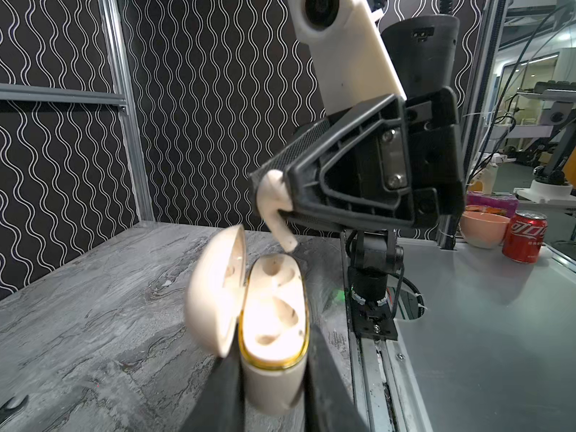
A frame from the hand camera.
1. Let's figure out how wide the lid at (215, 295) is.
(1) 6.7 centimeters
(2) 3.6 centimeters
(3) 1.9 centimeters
(3)
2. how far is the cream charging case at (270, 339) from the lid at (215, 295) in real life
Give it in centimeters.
2.1 centimeters
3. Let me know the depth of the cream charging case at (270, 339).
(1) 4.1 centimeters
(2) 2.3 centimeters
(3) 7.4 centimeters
(3)
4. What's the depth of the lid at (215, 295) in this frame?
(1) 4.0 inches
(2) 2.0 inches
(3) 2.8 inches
(3)
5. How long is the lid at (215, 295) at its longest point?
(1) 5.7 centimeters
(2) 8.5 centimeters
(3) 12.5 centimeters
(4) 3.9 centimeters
(4)
